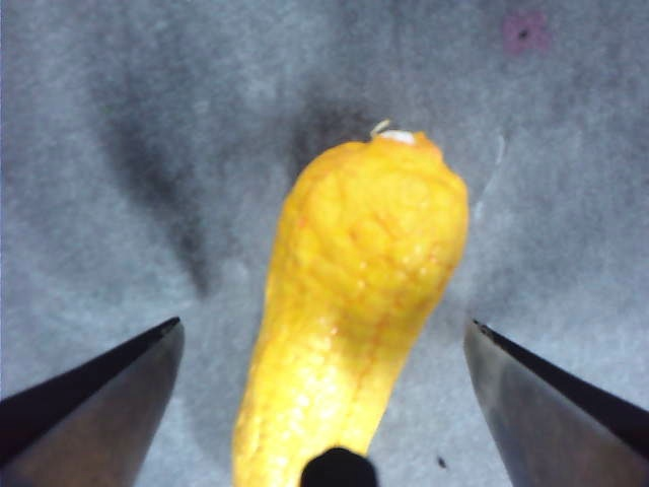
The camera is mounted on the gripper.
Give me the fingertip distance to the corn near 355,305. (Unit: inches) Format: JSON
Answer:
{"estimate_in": 1.2}
